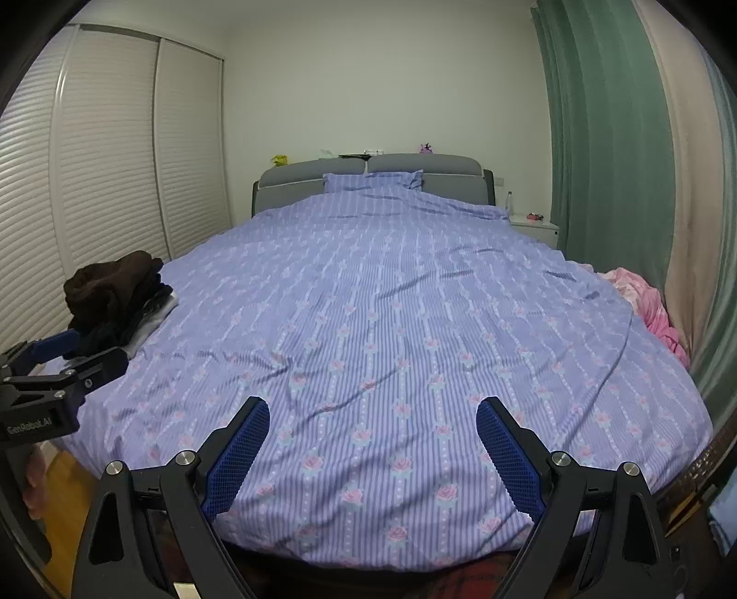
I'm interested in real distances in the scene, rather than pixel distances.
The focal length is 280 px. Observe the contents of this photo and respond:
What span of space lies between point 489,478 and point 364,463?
141mm

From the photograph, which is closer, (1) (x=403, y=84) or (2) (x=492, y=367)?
(2) (x=492, y=367)

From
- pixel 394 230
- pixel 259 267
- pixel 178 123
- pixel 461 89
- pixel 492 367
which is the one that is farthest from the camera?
pixel 461 89

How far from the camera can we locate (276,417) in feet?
1.113

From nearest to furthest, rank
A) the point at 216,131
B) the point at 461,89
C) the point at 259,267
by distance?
the point at 259,267
the point at 461,89
the point at 216,131

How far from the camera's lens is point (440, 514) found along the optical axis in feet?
0.767

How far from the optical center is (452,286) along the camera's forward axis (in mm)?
626

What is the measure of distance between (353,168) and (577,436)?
2.121m

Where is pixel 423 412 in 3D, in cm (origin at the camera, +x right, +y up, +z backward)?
(6.3, -11.6, -32.9)

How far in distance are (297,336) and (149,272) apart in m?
0.441

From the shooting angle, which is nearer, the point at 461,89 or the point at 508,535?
the point at 508,535

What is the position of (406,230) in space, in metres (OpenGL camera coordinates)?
(0.141, 0.339, -1.077)

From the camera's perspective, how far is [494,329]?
47.4 cm

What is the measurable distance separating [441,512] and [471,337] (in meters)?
0.295

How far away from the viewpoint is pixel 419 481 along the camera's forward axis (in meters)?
0.262

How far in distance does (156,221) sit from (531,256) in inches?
86.13

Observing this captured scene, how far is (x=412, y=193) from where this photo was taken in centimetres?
164.9

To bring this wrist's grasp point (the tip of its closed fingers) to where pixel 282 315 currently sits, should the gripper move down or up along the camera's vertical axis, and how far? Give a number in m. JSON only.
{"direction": "up", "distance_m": 0.038}

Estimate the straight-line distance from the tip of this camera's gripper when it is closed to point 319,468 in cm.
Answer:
20.8

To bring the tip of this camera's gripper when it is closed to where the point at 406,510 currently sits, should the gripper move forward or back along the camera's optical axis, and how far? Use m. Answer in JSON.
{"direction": "forward", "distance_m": 0.111}

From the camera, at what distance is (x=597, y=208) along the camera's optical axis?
1251 mm

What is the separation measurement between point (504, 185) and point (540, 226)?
1.519ft

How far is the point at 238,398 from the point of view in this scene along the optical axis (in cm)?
36.8

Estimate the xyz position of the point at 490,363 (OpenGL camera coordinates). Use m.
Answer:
(0.179, -0.071, -0.397)

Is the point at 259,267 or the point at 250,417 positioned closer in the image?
the point at 250,417

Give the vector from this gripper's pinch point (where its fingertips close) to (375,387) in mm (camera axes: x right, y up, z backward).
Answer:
(4, -57, -239)

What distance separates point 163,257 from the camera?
1.599 metres
